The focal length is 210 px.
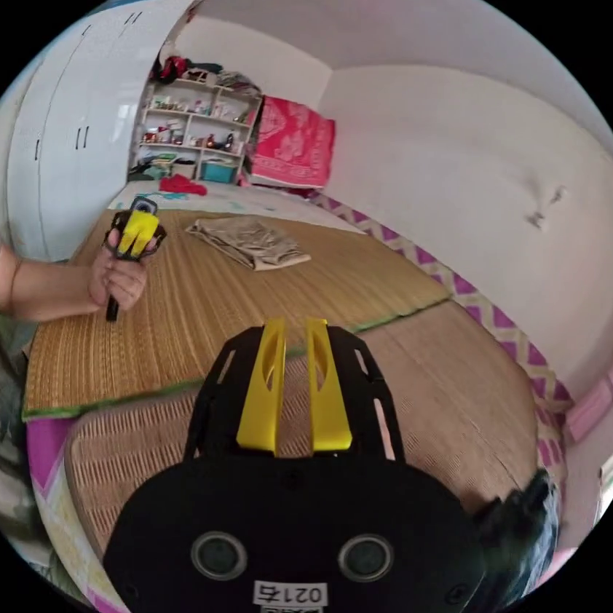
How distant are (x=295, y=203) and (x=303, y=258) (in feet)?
4.327

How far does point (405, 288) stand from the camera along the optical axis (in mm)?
955

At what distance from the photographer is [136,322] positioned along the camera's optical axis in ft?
1.037

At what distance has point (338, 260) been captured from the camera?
3.008ft

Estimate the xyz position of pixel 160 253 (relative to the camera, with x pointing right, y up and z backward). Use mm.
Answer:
(-426, 162, -511)

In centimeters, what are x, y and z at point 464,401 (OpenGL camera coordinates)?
(45.6, -26.1, -45.5)

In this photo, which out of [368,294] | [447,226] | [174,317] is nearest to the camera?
[174,317]

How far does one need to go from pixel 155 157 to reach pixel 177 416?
2.280 meters

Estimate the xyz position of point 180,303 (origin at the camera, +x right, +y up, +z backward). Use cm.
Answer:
(-27.0, 1.0, -39.6)

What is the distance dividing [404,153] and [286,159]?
3.629 feet

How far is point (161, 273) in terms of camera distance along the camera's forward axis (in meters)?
0.448

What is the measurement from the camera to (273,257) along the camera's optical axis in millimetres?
652

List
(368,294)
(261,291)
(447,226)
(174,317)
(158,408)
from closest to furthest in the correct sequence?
(158,408), (174,317), (261,291), (368,294), (447,226)

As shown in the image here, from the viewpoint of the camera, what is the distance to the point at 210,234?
25.55 inches

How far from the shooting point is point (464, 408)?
433 millimetres

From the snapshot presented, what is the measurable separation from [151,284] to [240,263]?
265 mm

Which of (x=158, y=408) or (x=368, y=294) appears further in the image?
(x=368, y=294)

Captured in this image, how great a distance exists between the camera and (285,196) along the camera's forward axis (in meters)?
2.016

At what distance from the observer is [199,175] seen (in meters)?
1.687

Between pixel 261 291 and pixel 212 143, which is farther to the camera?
pixel 212 143

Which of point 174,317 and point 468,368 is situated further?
point 468,368

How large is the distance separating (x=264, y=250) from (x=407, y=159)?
1.630m

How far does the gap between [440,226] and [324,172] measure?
52.94 inches
